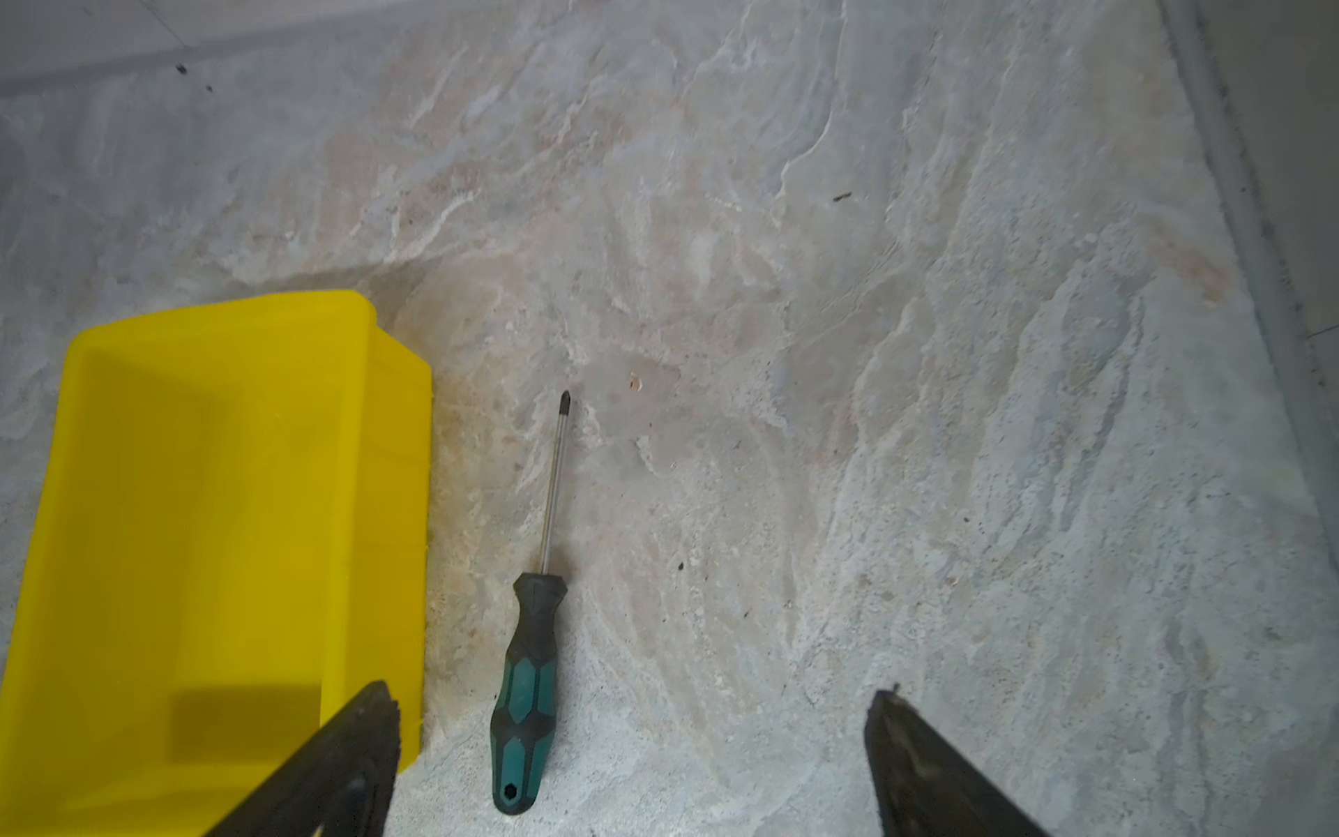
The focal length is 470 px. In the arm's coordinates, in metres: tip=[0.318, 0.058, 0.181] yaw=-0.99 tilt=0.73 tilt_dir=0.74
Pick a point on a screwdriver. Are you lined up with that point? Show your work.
Screwdriver: at (523, 725)
Going straight down, the gripper lands at: (688, 624)
Offset right in the picture ≈ -0.080 m
Offset up in the picture ≈ -0.041 m
Picture right, in the arm's axes = (cos(yaw), sin(yaw)) = (cos(-0.99), sin(-0.99)) = (0.549, -0.836)
Picture up, in the arm's axes = (-sin(yaw), cos(yaw)) = (0.836, 0.549)
Move = offset right × picture right + offset up × picture up = -0.080 × (0.549, -0.836) + (-0.041) × (0.836, 0.549) = (-0.078, 0.044) m
Goal = tip + move = (0.318, 0.058) + (-0.078, 0.044) = (0.240, 0.102) m
Distance to move = √((-0.078)² + 0.044²) = 0.090 m
Lined up (within 0.02 m)? 0.090 ≥ 0.02, so no
